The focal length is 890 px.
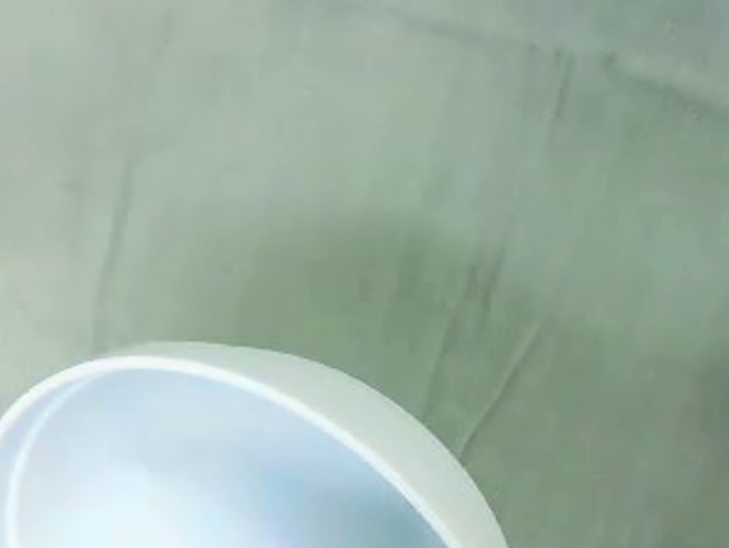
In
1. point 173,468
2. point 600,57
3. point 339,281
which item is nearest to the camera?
point 173,468

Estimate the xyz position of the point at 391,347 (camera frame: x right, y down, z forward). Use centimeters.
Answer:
(0.7, 1.8, 22.0)

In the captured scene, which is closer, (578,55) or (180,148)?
(578,55)

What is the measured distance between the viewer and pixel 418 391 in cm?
21.8

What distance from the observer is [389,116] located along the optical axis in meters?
0.211

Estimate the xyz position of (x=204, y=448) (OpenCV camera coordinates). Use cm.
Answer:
(-3.1, 3.3, 16.7)

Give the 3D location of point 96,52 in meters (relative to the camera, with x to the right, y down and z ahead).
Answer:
(-0.074, -0.061, 0.233)

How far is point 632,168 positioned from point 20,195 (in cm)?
17.2

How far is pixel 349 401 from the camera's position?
0.138m

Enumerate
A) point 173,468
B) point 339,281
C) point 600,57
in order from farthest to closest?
point 339,281, point 600,57, point 173,468

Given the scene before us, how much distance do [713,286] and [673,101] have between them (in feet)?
0.141

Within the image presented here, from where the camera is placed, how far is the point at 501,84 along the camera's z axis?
201mm

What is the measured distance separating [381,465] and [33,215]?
6.57 inches

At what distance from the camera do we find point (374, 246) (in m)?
0.217

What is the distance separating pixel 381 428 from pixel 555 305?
8.3 centimetres

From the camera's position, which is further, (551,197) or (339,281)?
(339,281)

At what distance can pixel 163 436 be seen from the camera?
16.7 centimetres

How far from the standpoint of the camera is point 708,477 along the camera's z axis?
198 millimetres

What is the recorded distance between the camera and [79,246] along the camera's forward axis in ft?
0.813

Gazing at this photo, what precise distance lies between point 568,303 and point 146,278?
0.376 ft

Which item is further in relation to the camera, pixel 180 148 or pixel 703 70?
pixel 180 148

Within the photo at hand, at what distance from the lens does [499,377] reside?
211 mm

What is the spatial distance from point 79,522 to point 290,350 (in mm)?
76
